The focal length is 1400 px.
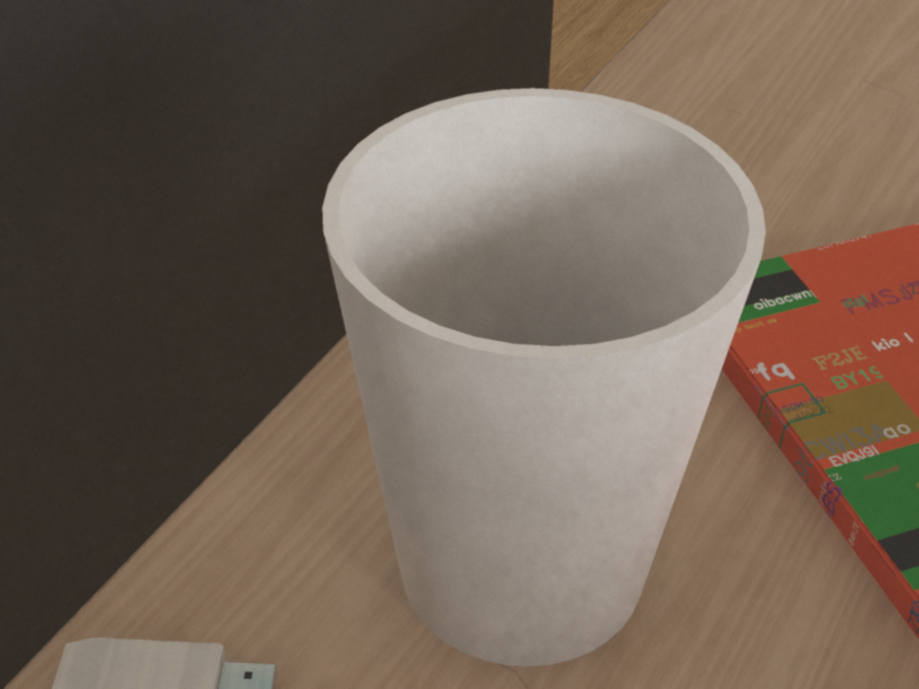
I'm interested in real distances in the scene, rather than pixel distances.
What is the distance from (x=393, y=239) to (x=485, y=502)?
0.06 m

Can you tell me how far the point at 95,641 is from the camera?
0.31 m

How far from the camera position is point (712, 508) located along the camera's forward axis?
355 mm

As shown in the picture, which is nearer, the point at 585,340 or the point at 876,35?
the point at 585,340

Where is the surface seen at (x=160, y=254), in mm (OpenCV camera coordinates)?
(-110, -33, 516)

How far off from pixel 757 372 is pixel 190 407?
27.3cm

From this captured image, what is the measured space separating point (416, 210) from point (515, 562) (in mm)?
78

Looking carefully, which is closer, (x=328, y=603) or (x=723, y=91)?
(x=328, y=603)

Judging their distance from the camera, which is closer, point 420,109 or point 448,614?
point 420,109

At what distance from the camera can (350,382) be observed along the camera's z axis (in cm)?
38.7

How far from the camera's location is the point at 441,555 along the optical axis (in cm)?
29.5

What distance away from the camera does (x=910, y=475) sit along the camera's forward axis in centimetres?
35.0

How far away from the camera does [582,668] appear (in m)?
0.32

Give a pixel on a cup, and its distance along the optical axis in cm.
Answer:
(527, 432), 25.3 cm

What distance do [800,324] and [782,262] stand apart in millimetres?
27

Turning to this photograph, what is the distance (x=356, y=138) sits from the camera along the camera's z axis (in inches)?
24.20

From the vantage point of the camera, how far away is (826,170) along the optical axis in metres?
0.46

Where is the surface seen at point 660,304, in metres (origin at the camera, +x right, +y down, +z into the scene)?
(0.044, -0.009, 0.308)
